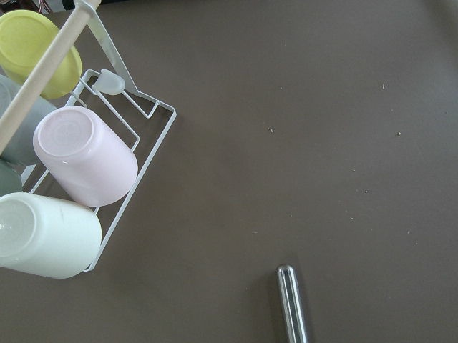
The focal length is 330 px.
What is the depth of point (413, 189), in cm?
44.3
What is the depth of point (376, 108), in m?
0.465
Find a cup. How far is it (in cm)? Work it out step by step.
Pixel: (50, 235)
Edges: (40, 275), (54, 198)
Span in pixels = √((54 − 40)² + (275 − 198)²) = 78 px
Physical span ≈ 6.5 cm
Depth = focal length × physical span ÷ span in pixels = 330 × 6.5 ÷ 78 = 27.5 cm
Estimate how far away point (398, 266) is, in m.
0.421
